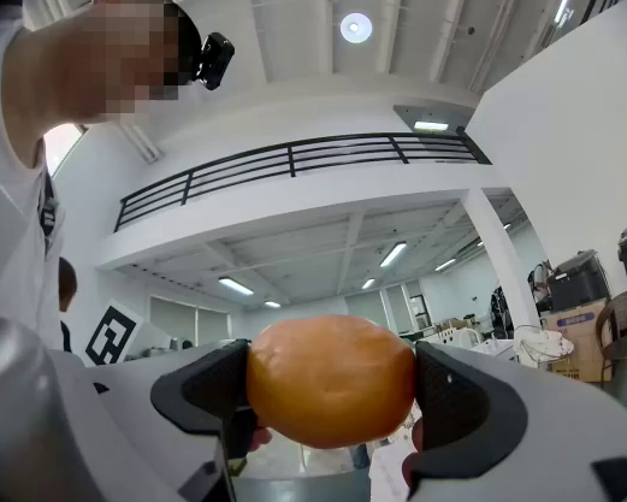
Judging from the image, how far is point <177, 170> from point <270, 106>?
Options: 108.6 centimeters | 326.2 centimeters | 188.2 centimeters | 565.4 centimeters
188.2 centimeters
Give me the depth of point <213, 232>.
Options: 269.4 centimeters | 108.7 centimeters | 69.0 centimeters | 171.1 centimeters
171.1 centimeters
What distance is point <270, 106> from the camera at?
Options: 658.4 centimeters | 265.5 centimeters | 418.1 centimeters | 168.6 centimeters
265.5 centimeters
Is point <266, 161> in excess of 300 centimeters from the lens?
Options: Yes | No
No
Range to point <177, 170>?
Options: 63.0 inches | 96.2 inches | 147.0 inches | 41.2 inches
96.2 inches
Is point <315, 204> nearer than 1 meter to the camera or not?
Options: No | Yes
No
